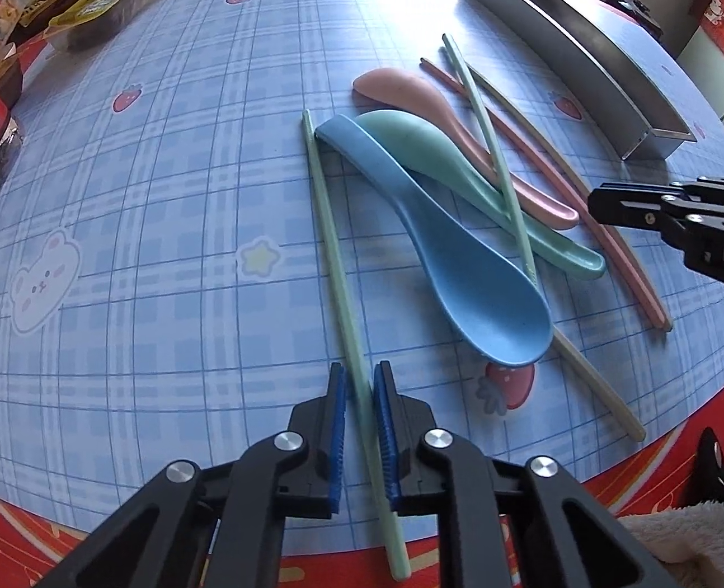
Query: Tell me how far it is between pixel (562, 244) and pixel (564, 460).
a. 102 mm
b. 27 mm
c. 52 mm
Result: a
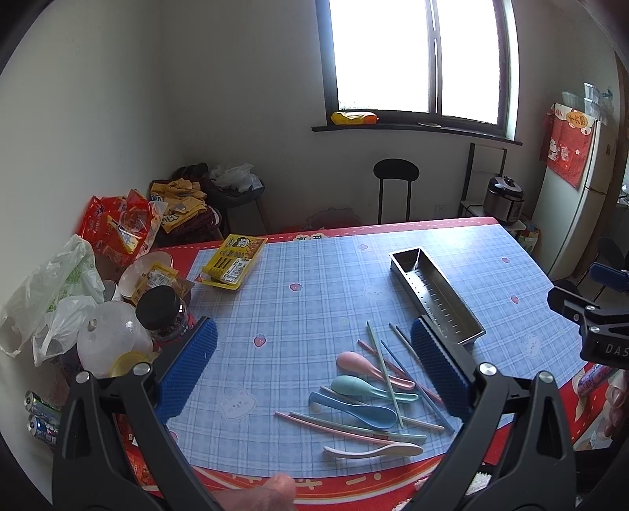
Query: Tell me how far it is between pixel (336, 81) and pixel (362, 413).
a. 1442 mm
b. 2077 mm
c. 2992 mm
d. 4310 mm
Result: a
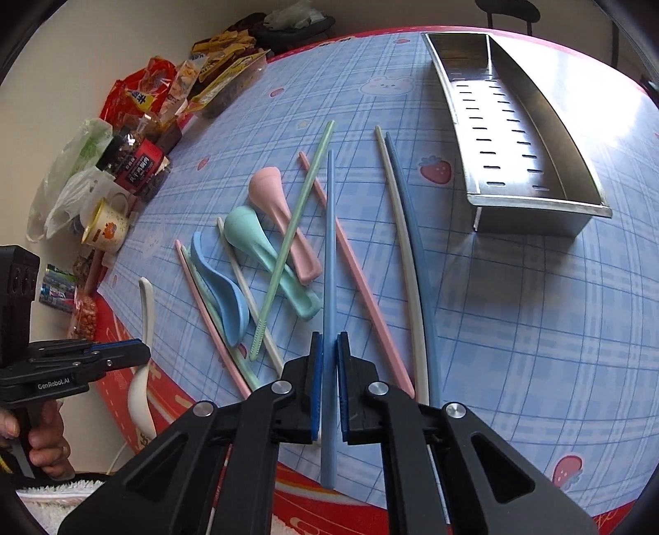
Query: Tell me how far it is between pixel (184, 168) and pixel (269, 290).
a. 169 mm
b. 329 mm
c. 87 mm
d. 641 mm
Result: b
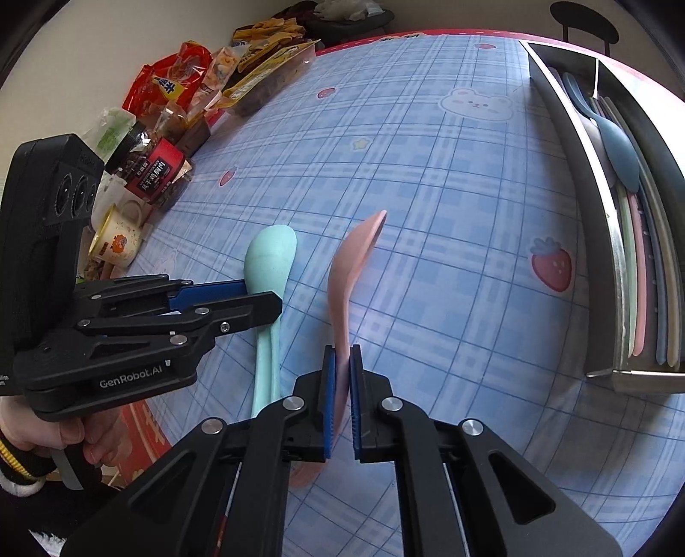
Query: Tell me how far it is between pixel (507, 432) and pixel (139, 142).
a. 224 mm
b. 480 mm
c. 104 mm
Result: b
